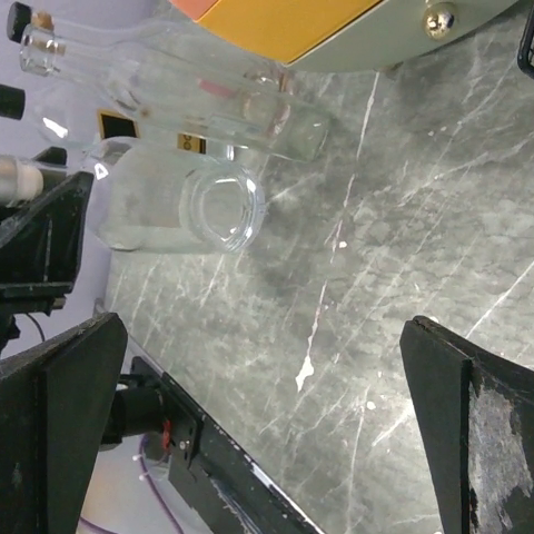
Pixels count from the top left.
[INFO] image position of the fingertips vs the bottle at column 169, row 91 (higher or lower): lower
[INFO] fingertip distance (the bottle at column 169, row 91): 29 centimetres
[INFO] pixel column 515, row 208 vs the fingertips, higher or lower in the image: higher
